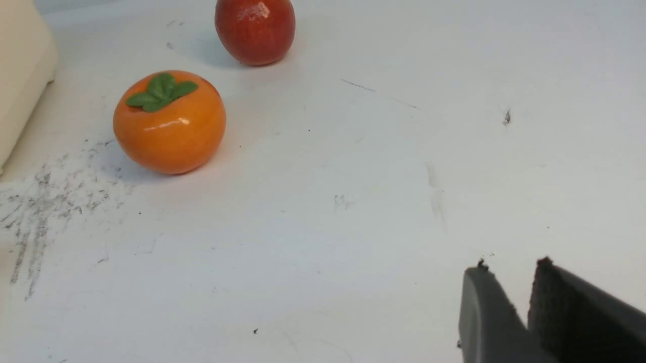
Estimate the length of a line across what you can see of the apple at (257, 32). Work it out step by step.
True span ≈ 7.4 cm
Opposite edges: (217, 32), (294, 32)
Span in the image = 294 - 217 = 77 px
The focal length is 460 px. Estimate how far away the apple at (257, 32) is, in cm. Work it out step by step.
Distance = focal length × true span / span in the image = 460 × 7.4 / 77 = 44.2 cm
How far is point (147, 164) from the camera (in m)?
0.335
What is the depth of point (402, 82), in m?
0.412
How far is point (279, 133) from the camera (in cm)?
38.2
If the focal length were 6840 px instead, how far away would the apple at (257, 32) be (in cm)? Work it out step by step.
Distance = focal length × true span / span in the image = 6840 × 7.4 / 77 = 657.4 cm
